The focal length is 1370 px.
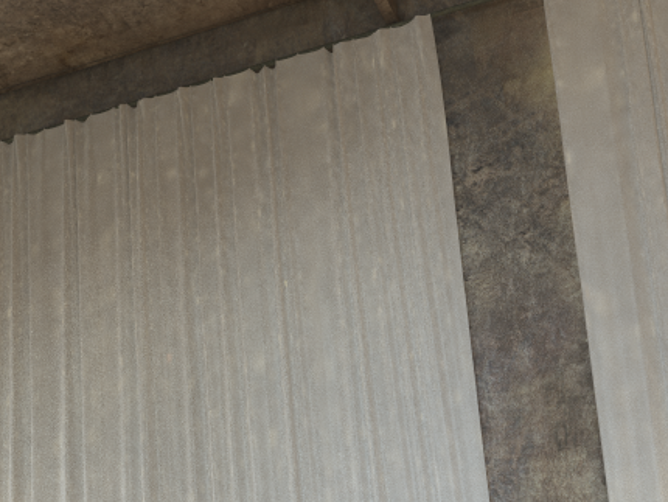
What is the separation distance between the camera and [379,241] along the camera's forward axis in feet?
39.1

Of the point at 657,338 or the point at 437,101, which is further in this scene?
the point at 437,101

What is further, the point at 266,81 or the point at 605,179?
the point at 266,81

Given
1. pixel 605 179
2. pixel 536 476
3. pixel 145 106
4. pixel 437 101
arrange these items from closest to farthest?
pixel 536 476
pixel 605 179
pixel 437 101
pixel 145 106

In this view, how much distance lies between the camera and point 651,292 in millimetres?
11011

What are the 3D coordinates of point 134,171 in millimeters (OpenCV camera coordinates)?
(-1883, -729, 13143)

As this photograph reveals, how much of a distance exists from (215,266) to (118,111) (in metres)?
2.10

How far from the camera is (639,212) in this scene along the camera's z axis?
11322 millimetres

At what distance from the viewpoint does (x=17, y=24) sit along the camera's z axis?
1341 centimetres

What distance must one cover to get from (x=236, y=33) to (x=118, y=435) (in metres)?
4.10

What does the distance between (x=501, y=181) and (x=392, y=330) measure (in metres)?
1.61

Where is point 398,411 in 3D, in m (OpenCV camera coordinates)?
(0.53, 1.30, 11.21)

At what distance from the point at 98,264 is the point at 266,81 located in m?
2.29

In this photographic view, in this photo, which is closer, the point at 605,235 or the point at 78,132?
the point at 605,235

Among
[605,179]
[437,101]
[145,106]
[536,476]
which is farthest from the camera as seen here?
[145,106]

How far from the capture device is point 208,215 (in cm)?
1266

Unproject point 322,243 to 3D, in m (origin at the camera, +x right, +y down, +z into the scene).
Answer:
(-0.11, -0.06, 12.13)

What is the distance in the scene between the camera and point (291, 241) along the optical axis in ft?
40.1

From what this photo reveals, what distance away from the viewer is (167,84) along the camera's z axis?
44.8 ft

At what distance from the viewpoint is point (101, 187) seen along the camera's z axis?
13.2m

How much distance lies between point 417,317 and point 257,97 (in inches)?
112

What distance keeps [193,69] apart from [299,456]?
422cm

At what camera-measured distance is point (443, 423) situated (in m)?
11.0
